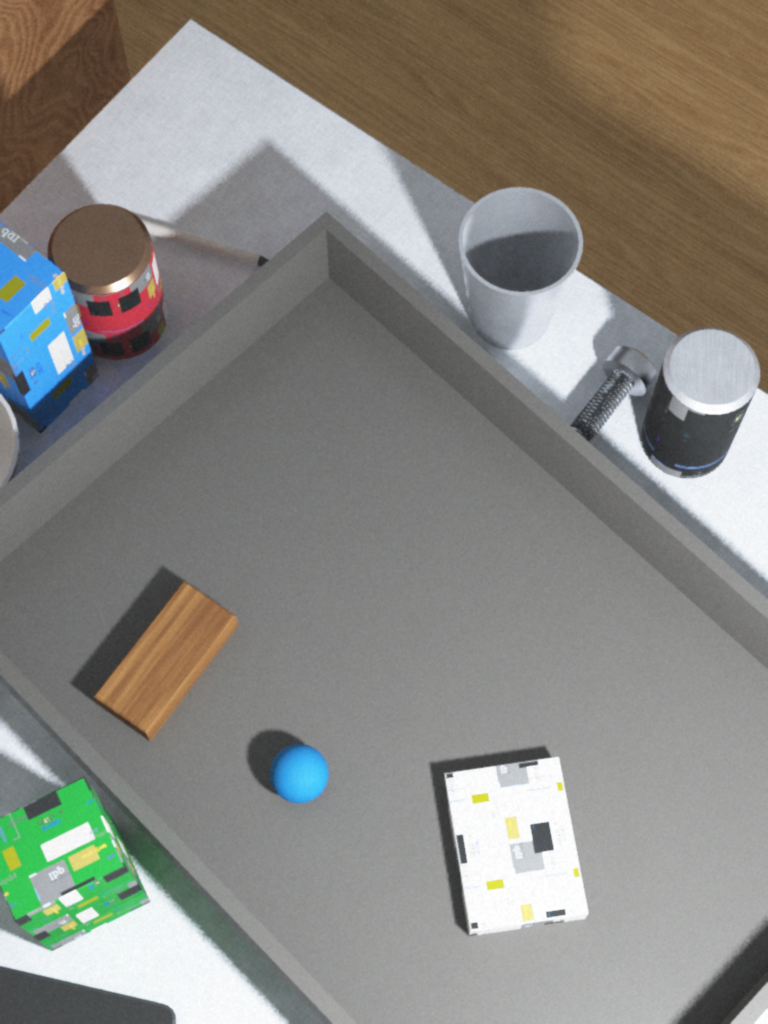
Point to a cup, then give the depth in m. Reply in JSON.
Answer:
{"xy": [517, 259], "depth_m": 1.339}

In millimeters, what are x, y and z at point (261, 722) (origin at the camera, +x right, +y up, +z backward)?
(-85, -147, -1233)

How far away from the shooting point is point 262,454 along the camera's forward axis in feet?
4.29

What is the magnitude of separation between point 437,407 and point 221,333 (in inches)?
6.71

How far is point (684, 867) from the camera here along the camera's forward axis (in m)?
1.20

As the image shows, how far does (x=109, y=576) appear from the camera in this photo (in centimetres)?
127.2

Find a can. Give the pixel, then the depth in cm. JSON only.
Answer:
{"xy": [699, 402], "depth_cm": 119.3}

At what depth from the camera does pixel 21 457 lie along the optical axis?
4.299ft

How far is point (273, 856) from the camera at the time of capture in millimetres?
1198

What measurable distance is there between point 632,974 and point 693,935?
49mm

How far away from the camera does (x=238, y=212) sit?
1.39 m

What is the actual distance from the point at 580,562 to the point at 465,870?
243mm

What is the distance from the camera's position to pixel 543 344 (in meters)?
1.35

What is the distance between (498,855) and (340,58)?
50.94 inches

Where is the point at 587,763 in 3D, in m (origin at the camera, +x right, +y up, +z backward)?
(0.141, -0.174, -1.222)

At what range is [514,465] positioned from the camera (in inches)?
51.38

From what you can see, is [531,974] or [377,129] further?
[377,129]

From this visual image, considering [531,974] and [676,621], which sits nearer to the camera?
[531,974]

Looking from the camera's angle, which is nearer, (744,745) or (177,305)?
(744,745)
